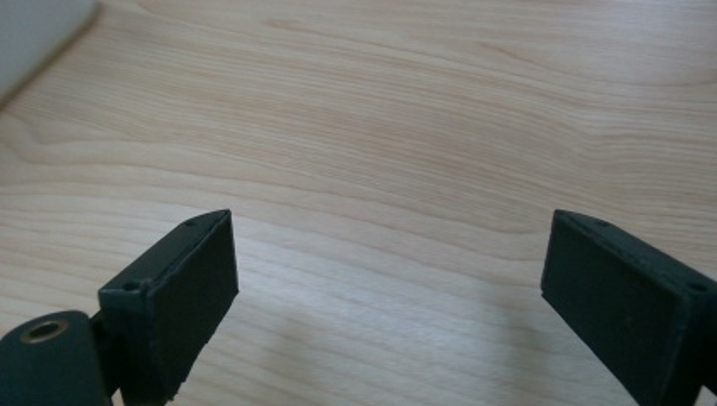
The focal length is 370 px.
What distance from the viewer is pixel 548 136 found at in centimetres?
14.7

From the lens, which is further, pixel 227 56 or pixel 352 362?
pixel 227 56

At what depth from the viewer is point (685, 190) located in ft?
0.42

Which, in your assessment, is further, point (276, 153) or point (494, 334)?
point (276, 153)

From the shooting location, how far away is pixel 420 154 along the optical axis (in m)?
0.15

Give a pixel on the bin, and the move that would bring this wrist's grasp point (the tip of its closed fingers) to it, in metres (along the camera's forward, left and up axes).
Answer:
(32, 29), offset (0.113, 0.209, 0.113)

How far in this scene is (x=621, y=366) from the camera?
0.231 feet

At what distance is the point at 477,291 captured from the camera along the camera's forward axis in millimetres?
119

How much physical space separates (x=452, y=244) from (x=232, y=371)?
83 mm

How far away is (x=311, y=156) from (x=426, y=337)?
84 mm

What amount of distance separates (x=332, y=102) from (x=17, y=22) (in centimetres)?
22.3

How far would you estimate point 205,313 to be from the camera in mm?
77

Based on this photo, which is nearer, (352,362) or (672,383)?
(672,383)

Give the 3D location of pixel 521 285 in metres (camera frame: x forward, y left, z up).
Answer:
(0.119, -0.053, -0.027)

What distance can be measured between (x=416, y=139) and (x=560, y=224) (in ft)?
0.25

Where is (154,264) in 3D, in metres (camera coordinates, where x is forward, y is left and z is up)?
(0.066, 0.037, -0.011)

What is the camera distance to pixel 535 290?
118 mm

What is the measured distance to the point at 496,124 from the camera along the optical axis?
15.2 centimetres
